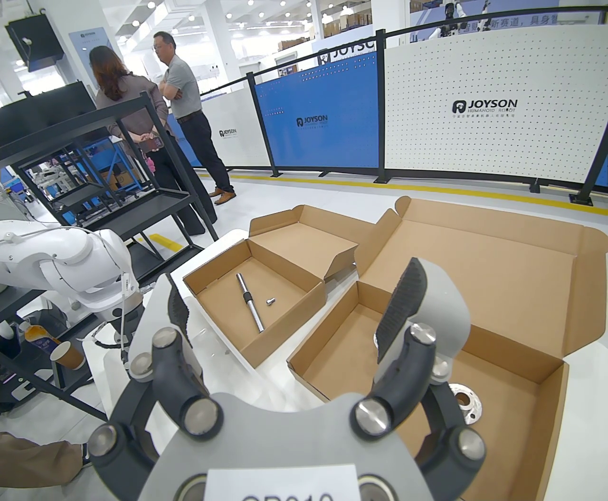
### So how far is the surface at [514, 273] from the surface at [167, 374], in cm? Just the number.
49.9

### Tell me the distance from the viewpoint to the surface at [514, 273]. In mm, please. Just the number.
358

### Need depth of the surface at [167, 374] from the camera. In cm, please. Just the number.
6.8

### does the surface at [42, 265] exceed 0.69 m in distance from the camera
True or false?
False.

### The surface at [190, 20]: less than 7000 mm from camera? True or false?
True.

